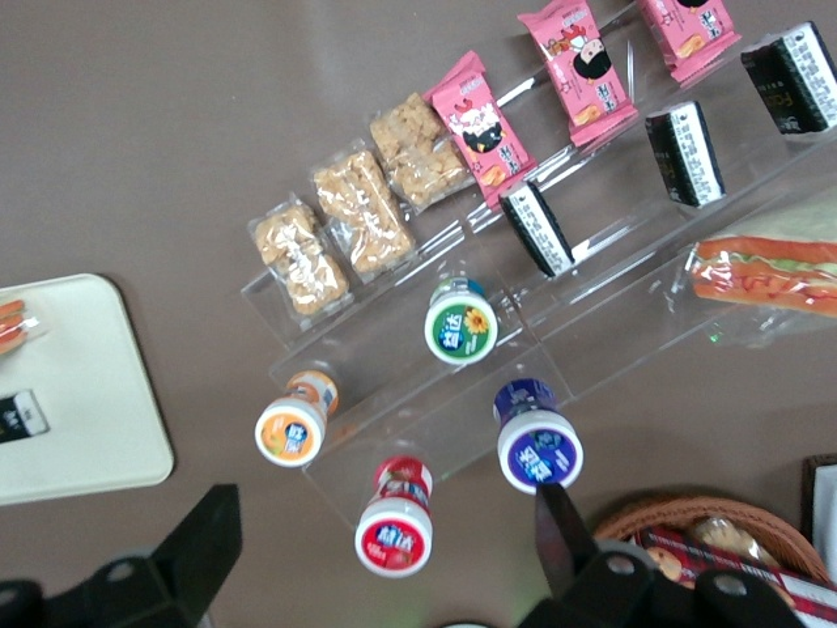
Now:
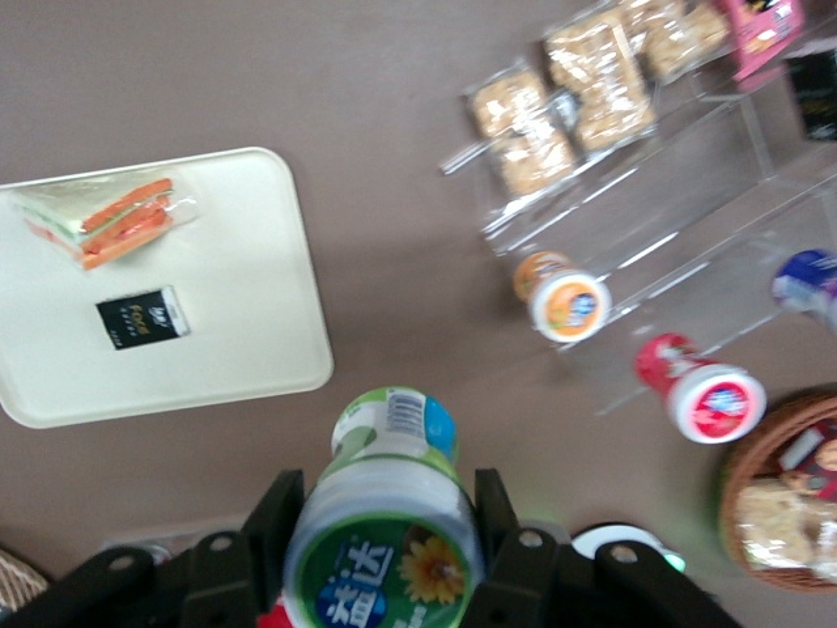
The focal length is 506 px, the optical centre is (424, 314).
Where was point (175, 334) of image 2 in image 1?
[29, 434]
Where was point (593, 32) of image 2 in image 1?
[343, 172]
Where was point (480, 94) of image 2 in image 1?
[258, 227]
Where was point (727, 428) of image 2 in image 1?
[404, 562]
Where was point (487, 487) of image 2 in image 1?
on the gripper
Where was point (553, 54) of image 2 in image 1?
[318, 190]
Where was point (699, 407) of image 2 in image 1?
[370, 541]
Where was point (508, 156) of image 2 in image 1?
[285, 281]
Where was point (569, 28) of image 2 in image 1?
[326, 169]
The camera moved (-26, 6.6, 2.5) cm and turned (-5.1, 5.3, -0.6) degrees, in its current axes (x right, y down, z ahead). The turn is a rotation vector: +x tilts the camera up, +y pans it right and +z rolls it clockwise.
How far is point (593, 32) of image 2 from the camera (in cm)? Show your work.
In image 1: (343, 172)
Lens distortion: small
Corrected for the turn = (343, 172) rotated by (5.1, -5.3, 0.6) degrees = (293, 117)
Parallax in x = 293 - 593 = -300 px
Pixels from centre = 293 - 424 = -131 px
Depth = (focal length · move right - pixels from centre · move ahead) / parallax = (506 · (-26) - (-131) · 2.5) / (-300) = (-13156 - (-327.5)) / (-300) = -12828.5 / (-300) = 42.8 cm
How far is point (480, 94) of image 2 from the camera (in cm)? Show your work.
In image 1: (258, 227)
Lens distortion: small
Corrected for the turn = (258, 227) rotated by (5.1, -5.3, 0.6) degrees = (202, 174)
Parallax in x = 202 - 480 = -278 px
Pixels from centre = 202 - 424 = -222 px
Depth = (focal length · move right - pixels from centre · move ahead) / parallax = (506 · (-26) - (-222) · 2.5) / (-278) = (-13156 - (-555)) / (-278) = -12601 / (-278) = 45.3 cm
